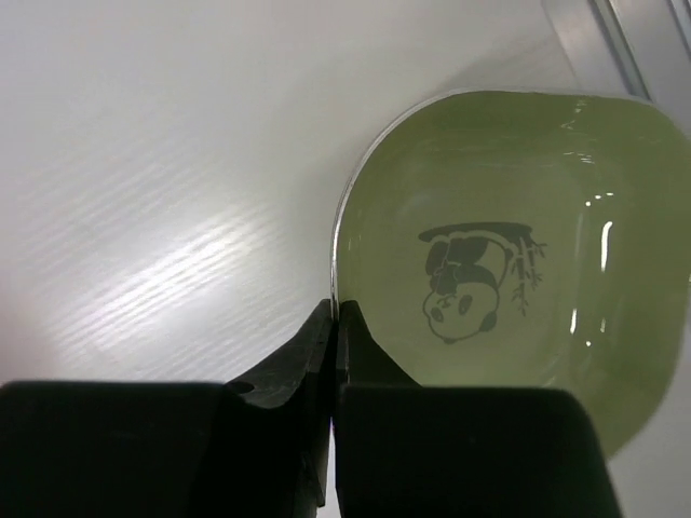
> The surface at [190, 137] — depth? Answer in a sentence.
That's 168 mm.
> What's farther from the viewpoint: the surface at [311, 381] or the surface at [183, 130]? Answer in a sentence.
That's the surface at [183, 130].
> Please report the distance between the lens and the surface at [446, 299]. Tell me briefly.
Somewhere near 182 mm.
> What is the depth value of the surface at [256, 82]? Tell me briefly.
About 165 mm.
> Camera-to-surface at [441, 202] range? Answer in a sentence.
I'd say 175 mm.
> Is the camera more than 70 mm away from the surface at [497, 134]? Reply YES or NO.
YES.
> Between the surface at [497, 134] and the surface at [190, 137], how far is it? Tell me briefly.
122 mm or so.
